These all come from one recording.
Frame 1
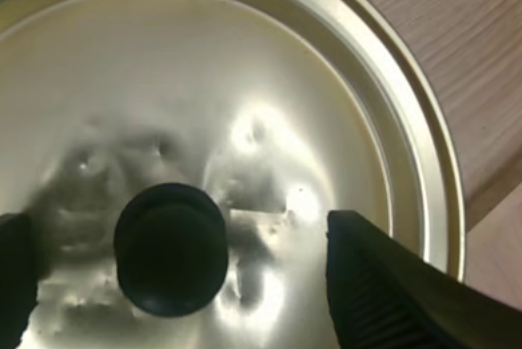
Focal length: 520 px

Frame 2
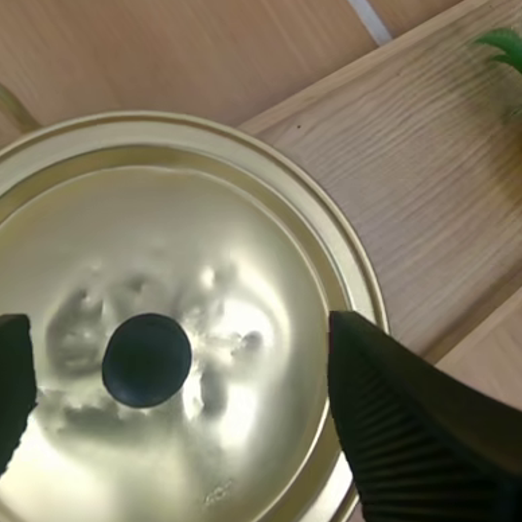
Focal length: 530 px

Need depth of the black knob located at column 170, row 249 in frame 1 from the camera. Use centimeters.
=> 11.7
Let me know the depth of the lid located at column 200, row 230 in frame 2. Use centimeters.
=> 18.7
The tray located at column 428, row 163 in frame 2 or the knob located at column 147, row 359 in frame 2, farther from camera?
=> tray
